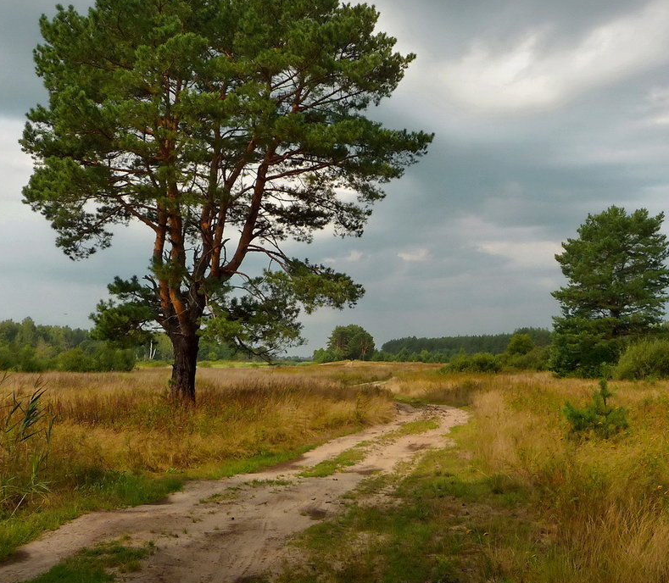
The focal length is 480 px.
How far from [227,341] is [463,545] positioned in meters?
10.6

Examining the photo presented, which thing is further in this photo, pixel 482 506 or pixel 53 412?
pixel 53 412

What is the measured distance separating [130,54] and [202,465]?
12.4 metres

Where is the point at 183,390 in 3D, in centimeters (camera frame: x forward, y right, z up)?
(1576, -500, -325)

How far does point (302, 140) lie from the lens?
49.1ft

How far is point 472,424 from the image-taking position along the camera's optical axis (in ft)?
51.4

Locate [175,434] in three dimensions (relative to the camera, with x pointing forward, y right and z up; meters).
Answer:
(11.26, -3.76, -3.36)

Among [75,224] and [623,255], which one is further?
[623,255]

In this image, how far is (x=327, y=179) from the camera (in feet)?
56.3

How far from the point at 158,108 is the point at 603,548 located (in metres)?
14.0

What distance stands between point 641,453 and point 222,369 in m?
55.0

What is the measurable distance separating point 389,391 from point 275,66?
59.6ft

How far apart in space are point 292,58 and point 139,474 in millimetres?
11781

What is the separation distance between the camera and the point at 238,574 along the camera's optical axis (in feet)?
16.6

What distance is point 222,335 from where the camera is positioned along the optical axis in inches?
554

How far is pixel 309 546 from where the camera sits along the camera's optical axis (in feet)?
19.1

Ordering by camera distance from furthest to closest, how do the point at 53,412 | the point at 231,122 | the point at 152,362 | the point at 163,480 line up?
the point at 152,362 → the point at 231,122 → the point at 53,412 → the point at 163,480

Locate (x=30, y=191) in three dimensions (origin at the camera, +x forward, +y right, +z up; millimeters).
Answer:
(14543, -9465, 3100)

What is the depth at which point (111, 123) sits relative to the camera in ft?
45.2

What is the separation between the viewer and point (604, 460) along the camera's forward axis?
779 centimetres

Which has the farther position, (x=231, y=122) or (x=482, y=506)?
(x=231, y=122)

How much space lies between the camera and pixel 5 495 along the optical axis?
6.80 metres

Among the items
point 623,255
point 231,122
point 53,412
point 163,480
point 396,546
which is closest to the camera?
point 396,546
